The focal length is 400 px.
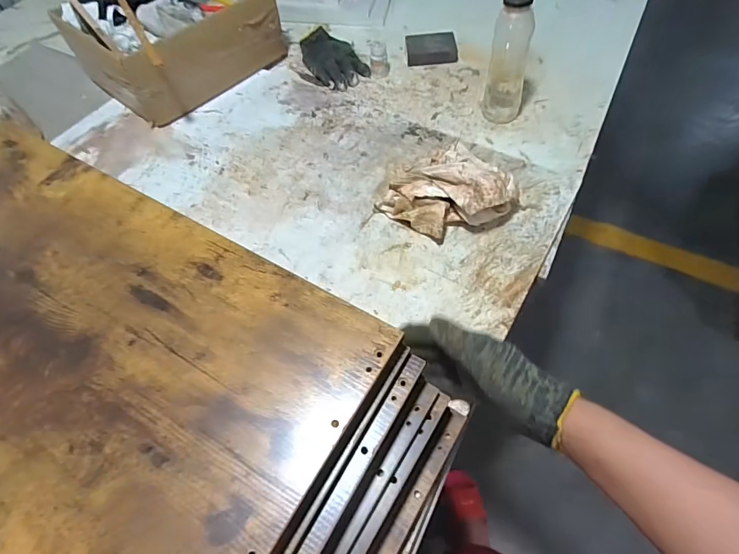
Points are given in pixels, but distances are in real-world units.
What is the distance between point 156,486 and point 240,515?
0.214 feet

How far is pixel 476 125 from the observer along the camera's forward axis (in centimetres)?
70.6

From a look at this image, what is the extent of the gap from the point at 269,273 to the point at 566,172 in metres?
0.508

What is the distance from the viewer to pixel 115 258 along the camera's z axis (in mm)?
388

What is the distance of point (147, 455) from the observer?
0.293 m

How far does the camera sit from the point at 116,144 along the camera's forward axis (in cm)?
71.1

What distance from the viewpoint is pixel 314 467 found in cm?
28.5

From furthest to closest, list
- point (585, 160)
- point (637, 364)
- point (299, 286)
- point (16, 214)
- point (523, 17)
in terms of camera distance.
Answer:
point (637, 364)
point (585, 160)
point (523, 17)
point (16, 214)
point (299, 286)

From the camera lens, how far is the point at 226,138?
70.2 centimetres

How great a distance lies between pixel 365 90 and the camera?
0.778 m

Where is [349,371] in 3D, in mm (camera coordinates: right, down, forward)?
(-16, 75, 319)

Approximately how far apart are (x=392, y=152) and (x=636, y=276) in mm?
1289

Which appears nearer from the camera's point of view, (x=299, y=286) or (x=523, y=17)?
(x=299, y=286)

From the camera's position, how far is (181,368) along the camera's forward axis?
1.074 ft

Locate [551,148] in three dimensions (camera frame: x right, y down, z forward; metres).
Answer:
(0.304, -0.214, 0.672)

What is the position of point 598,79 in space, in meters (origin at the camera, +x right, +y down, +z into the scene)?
(0.430, -0.370, 0.756)

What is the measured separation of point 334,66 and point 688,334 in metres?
1.508

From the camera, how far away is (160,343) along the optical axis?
1.115 feet

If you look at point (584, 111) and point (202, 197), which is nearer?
point (202, 197)

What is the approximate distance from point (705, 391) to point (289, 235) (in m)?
1.661

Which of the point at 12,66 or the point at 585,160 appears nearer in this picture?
the point at 585,160

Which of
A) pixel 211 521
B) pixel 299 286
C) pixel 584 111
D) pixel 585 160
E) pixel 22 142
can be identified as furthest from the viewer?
pixel 584 111

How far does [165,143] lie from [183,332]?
1.623ft
